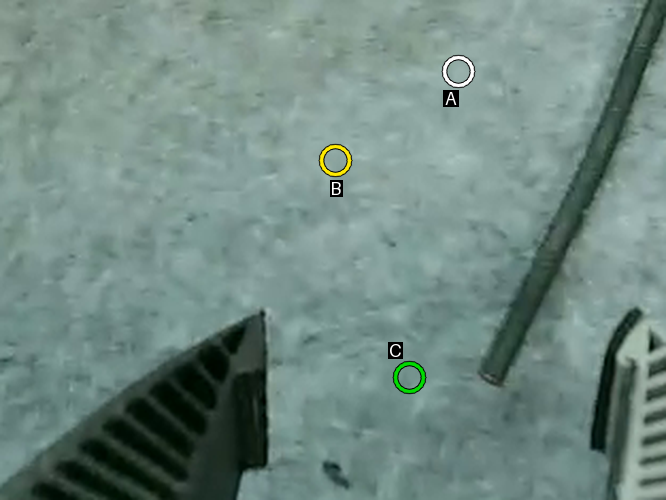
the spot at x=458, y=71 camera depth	0.22m.
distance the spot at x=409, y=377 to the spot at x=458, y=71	0.07m.
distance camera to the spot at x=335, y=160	0.22m.
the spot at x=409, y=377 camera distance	0.20m.
